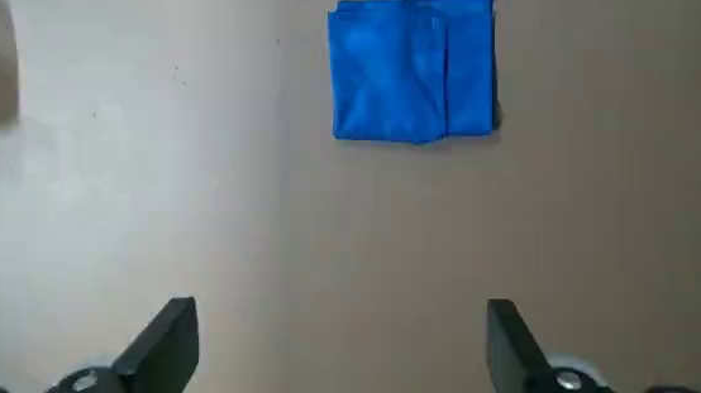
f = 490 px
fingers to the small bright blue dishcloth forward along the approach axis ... 364 millimetres
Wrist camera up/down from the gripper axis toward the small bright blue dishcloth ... Up
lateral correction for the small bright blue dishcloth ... Right
